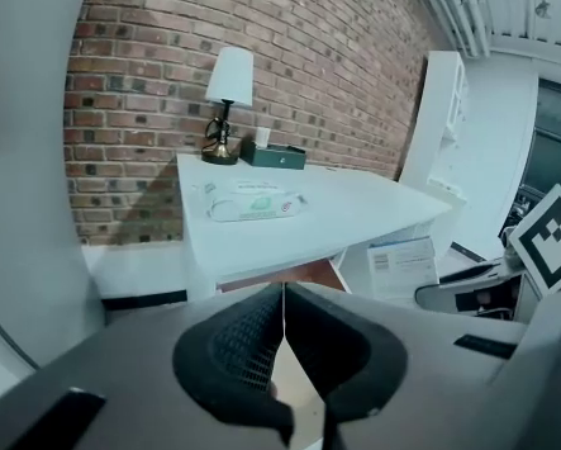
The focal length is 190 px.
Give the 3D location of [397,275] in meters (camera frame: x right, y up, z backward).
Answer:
(0.152, -0.071, -0.230)

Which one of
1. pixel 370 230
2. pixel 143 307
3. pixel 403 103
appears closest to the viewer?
pixel 370 230

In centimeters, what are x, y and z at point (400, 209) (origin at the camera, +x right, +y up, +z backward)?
(40.7, 4.0, -58.2)

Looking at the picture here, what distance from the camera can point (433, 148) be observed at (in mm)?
1272

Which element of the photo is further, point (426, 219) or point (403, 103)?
point (403, 103)

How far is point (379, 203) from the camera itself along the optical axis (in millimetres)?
593

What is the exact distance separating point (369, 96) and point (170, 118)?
1.173 metres

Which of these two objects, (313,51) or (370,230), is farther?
(313,51)

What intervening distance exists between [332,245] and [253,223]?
0.445 ft

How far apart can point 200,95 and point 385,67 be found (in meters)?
1.255

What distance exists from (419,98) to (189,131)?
79.60 inches

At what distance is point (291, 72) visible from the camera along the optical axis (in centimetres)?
69.0

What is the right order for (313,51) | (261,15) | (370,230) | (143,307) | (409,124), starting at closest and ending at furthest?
1. (370,230)
2. (261,15)
3. (313,51)
4. (143,307)
5. (409,124)

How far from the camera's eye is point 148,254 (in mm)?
777

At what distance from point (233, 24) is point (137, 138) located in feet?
1.853

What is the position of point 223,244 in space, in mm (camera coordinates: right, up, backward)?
(-77, -27, -258)

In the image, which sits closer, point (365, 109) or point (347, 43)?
point (347, 43)

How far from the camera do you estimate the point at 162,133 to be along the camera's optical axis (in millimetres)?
580

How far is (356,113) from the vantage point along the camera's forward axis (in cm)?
101.1

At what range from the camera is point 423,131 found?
130.2cm

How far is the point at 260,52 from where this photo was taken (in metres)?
0.578

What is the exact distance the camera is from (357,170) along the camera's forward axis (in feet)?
4.100

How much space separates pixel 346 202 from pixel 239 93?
0.482 metres
